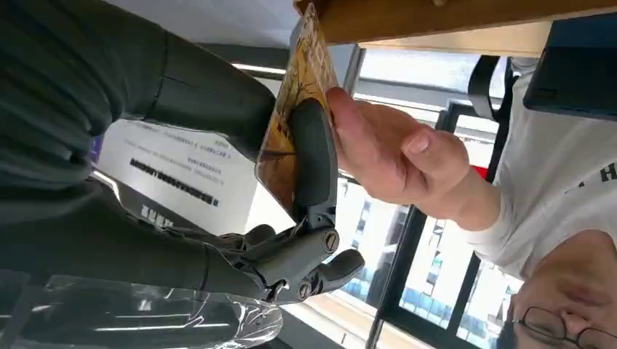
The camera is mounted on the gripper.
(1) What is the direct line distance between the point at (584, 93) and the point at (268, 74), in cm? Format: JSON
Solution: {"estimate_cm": 308}
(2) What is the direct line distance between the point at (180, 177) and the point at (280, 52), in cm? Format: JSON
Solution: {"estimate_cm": 183}
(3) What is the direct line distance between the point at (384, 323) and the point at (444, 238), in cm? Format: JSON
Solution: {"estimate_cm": 103}
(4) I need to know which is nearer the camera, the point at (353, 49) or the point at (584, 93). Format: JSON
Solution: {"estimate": "point at (584, 93)"}
